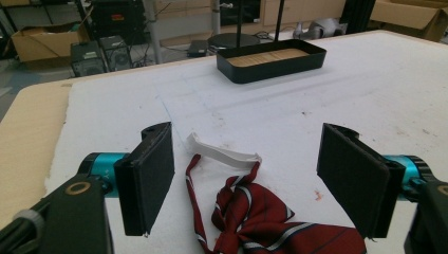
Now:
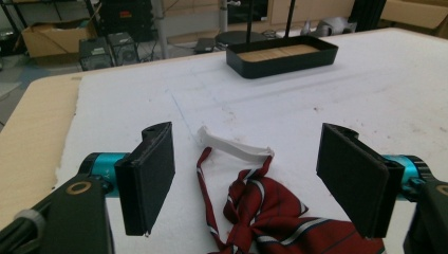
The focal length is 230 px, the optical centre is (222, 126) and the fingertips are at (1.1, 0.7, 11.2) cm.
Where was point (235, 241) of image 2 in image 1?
[222, 249]
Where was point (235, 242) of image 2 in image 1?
[221, 250]
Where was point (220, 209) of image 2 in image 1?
[208, 216]
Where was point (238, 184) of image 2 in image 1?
[225, 191]
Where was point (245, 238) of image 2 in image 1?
[232, 245]
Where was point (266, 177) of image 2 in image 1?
[254, 183]
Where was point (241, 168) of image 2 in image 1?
[229, 175]
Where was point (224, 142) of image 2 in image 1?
[213, 149]
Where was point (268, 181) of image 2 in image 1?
[256, 187]
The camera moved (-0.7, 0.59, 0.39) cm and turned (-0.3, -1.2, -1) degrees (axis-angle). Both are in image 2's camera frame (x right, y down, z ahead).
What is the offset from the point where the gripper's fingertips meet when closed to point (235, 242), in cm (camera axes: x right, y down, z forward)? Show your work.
In image 1: (221, 250)
Lens distortion: small
Without the rotation = (221, 250) rotated by (0.3, 1.2, 1) degrees = (224, 248)
Shift in x = 224 - 235 = -11 px
Pixels from centre = 224 - 222 = 2 px
Depth = (focal length × move right - pixels from centre × move ahead) / shift = (230 × (-0.7) - 2 × 0.39) / (-11) = (-161 - 0.78) / (-11) = -161.78 / (-11) = 14.7 cm
Right of the camera = (x - centre x) × depth / focal length = (235 - 222) × 14.7 / 230 = 0.8 cm
Down from the camera = (y - centre y) × depth / focal length = (242 - 126) × 14.7 / 230 = 7.4 cm
From the fingertips = (right, down, depth) - fingertips = (0.8, 7.4, 14.7) - (1.1, 0.7, 11.2) = (-0.3, 6.7, 3.5) cm
Between the fingers? no
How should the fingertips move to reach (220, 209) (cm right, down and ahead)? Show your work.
In image 1: (208, 216)
Lens distortion: small
Without the rotation = (208, 216) rotated by (0.3, 1.2, 1) degrees = (211, 214)
Shift in x = 211 - 220 = -9 px, too small to triangulate
Depth ≈ 18.5 cm
Right of the camera = (x - centre x) × depth / focal length = (220 - 222) × 18.5 / 230 = -0.2 cm
Down from the camera = (y - centre y) × depth / focal length = (209 - 126) × 18.5 / 230 = 6.7 cm
From the fingertips = (right, down, depth) - fingertips = (-0.2, 6.7, 18.5) - (1.1, 0.7, 11.2) = (-1.3, 6.0, 7.3) cm
Between the fingers? no
